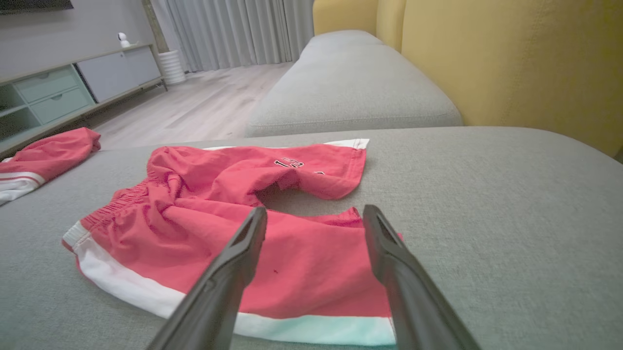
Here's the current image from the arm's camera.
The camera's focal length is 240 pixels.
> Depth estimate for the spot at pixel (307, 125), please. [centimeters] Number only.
57.7
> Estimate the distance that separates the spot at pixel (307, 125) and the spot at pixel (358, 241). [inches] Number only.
18.1
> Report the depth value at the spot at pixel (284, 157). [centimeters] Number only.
29.1
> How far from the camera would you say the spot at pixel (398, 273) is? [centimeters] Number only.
7.3
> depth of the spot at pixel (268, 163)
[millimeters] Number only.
279
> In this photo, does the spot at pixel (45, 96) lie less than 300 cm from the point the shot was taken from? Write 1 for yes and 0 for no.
1
